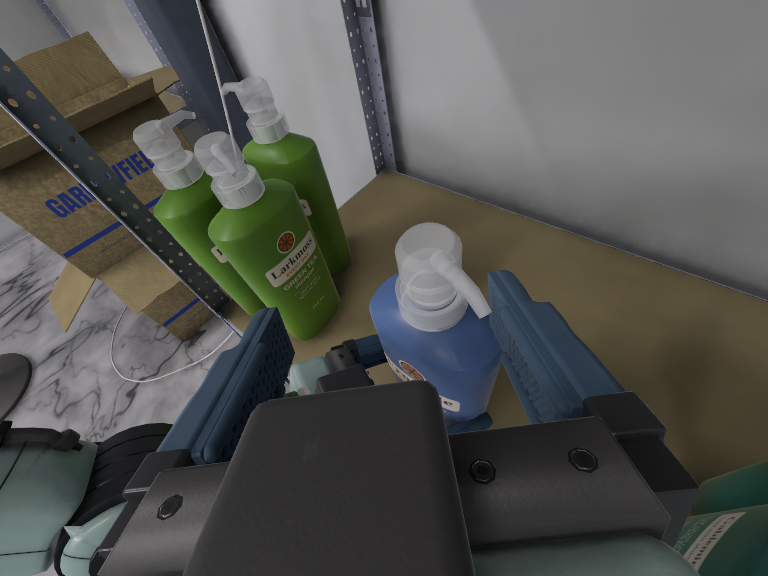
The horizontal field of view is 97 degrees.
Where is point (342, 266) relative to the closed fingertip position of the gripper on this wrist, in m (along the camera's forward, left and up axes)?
(0.342, 0.062, 0.044)

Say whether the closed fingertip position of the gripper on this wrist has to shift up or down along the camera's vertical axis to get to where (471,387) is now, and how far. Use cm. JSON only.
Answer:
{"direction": "down", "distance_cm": 4.8}

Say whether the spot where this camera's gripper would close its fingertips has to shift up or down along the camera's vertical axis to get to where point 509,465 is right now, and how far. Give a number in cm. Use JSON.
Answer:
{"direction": "down", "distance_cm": 2.0}

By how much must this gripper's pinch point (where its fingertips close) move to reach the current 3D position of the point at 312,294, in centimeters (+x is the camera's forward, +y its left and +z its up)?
(24.2, 8.5, 0.5)

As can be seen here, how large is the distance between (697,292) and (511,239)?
0.221m

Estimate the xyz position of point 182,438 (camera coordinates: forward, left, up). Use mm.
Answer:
(94, 56, -42)

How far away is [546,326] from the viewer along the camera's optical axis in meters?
0.108

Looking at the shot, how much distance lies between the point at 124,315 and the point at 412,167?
46.41 inches

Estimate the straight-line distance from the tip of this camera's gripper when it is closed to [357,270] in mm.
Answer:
355

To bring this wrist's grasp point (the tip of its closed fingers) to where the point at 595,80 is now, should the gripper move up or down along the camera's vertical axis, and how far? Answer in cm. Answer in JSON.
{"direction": "up", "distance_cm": 23.4}

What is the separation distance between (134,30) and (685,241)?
1.442m

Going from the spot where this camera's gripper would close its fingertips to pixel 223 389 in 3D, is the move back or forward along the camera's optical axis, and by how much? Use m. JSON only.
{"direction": "back", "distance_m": 0.048}

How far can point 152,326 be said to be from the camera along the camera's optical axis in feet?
3.783

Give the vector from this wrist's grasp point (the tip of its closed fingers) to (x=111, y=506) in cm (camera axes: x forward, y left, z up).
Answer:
(0.9, 13.5, -9.5)

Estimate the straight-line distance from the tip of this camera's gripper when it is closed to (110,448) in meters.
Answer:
0.182

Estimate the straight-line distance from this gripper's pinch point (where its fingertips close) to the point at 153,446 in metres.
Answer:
0.162

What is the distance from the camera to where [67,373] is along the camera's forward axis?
1.091m

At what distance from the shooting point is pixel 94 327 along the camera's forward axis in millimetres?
1195

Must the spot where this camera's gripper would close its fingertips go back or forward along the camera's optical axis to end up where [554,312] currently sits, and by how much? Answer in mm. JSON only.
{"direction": "back", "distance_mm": 44}

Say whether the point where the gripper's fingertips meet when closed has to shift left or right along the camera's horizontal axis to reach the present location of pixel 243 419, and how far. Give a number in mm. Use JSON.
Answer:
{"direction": "left", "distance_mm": 47}
